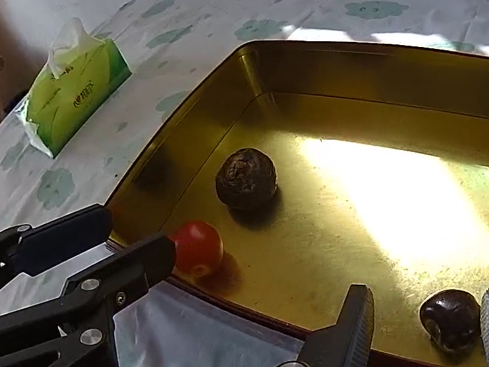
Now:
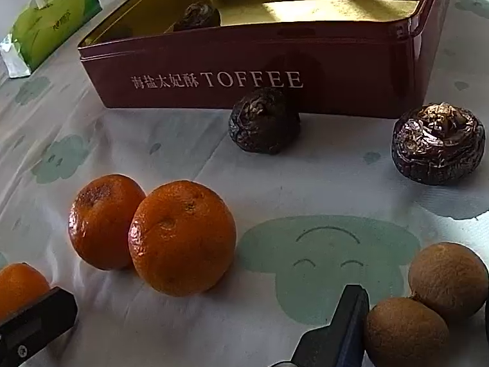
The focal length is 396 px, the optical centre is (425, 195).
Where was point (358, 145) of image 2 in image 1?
out of view
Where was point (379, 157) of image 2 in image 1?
out of view
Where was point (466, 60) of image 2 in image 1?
out of view
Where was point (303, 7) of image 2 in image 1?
[382, 163]
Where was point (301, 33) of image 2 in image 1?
out of view
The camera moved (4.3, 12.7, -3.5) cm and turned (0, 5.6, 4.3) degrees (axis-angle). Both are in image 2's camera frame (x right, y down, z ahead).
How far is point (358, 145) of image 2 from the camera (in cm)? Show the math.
In image 1: out of view, so can't triangulate
Estimated depth ≈ 17.6 cm
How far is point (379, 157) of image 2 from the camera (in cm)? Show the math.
In image 1: out of view, so can't triangulate
Estimated depth ≈ 17.2 cm
